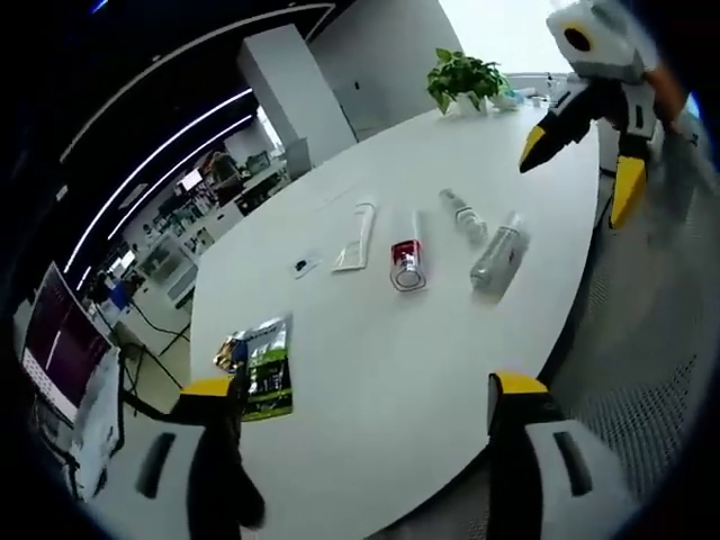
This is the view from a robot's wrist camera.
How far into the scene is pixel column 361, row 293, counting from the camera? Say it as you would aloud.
three hundred ten millimetres
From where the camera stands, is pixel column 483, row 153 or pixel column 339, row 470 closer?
pixel column 339, row 470
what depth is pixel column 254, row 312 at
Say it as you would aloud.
three hundred eighty-three millimetres
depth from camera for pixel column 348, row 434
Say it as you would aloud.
one hundred seventy-nine millimetres
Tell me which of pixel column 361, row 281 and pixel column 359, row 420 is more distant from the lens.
pixel column 361, row 281
